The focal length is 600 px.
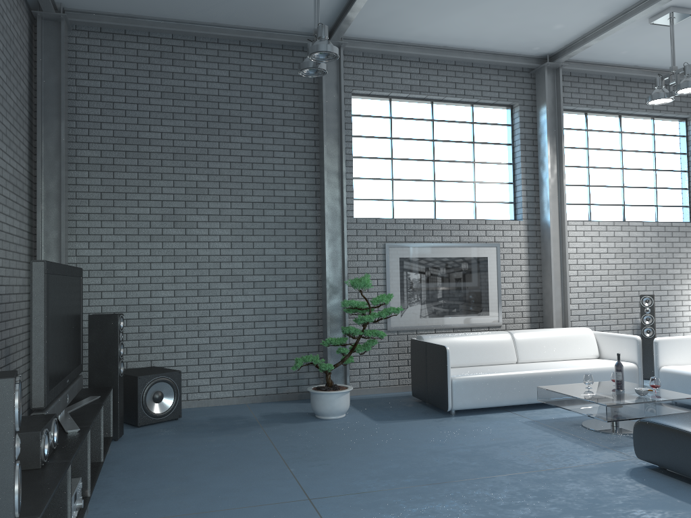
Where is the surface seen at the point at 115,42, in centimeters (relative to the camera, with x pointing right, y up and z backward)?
(-237, 223, -618)

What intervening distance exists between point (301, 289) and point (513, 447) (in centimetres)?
294

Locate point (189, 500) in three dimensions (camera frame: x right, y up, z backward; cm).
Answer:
(-92, -143, -354)

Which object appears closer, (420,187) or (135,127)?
(135,127)

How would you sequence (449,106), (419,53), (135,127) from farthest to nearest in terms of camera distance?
(449,106), (419,53), (135,127)

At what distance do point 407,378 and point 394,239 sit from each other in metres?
1.62

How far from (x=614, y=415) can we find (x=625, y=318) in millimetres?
3666

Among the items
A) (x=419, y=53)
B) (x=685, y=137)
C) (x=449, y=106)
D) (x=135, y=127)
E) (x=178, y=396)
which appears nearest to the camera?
(x=178, y=396)

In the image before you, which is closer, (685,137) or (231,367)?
(231,367)

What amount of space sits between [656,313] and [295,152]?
17.2ft

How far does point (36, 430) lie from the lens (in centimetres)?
259

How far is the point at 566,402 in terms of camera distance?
5270 millimetres

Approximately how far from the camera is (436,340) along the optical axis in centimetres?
624

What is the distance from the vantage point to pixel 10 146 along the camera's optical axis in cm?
502

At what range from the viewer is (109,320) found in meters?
4.96

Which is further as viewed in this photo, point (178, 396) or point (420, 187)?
point (420, 187)

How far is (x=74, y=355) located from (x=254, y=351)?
264 centimetres

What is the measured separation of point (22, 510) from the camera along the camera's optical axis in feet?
6.84

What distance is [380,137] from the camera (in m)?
7.16

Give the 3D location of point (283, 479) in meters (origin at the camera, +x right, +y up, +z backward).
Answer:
(-0.40, -1.43, -3.88)

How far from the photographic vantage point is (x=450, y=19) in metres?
6.27

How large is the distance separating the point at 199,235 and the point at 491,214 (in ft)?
11.9

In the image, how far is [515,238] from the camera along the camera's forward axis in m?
7.41
